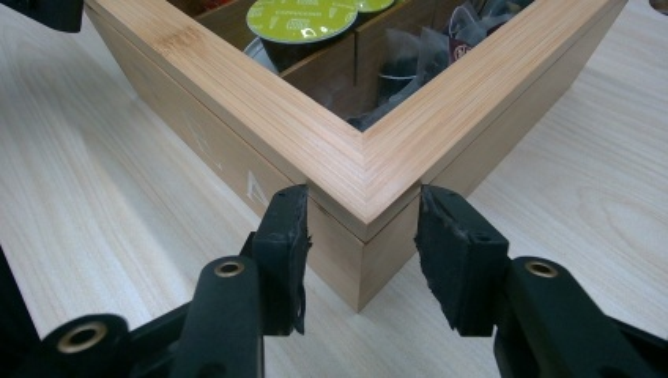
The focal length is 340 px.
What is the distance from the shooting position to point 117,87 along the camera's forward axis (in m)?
0.27

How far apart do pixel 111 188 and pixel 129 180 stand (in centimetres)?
1.2

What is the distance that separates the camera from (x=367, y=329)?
157 mm

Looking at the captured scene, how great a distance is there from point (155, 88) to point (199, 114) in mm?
63

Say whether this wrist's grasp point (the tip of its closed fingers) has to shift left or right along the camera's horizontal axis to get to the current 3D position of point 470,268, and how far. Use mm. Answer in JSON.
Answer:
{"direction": "right", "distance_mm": 19}

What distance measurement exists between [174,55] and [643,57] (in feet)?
1.11

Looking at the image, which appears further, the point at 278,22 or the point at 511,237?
the point at 511,237

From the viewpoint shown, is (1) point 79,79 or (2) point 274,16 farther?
(1) point 79,79

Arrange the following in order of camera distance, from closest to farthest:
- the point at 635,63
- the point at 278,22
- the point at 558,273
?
1. the point at 558,273
2. the point at 278,22
3. the point at 635,63

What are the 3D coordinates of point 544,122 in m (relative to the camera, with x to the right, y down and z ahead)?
(0.142, -0.045, 0.229)

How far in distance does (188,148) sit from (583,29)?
224mm

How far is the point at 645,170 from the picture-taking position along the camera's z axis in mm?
203

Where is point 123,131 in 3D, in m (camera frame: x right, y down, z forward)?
(-0.146, -0.040, 0.237)

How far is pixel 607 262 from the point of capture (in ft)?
0.56

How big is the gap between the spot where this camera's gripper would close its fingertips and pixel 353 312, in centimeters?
7.2

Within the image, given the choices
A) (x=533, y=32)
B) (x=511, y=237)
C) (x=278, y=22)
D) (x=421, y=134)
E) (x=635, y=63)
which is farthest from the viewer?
(x=635, y=63)

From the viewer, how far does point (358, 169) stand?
0.10m

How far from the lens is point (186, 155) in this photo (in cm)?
22.3

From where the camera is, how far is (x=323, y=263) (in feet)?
0.48

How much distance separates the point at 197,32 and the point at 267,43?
32 millimetres

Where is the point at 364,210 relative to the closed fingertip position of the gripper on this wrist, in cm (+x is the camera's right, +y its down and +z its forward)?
(0.0, -0.1, -1.8)

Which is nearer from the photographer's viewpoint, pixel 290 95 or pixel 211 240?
pixel 290 95

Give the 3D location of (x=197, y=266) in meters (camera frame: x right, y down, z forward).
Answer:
(-0.071, 0.041, 0.177)

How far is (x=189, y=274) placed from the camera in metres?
0.17

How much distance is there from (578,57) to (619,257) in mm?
111

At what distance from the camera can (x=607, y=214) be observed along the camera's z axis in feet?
0.61

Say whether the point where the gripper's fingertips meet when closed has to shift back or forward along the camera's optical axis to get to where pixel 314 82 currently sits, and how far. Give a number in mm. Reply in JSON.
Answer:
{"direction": "forward", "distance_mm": 52}
